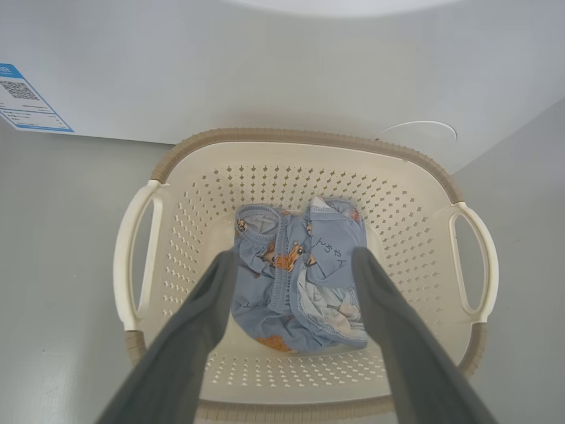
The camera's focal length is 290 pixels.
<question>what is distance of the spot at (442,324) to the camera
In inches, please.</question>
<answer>10</answer>
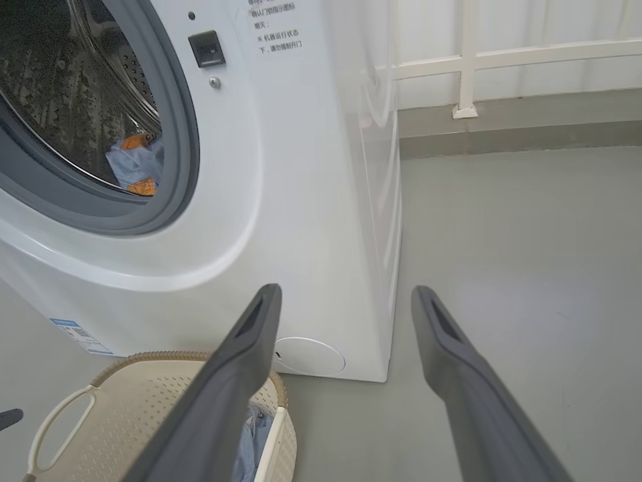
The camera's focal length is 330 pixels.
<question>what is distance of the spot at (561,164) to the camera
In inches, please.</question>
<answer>31</answer>
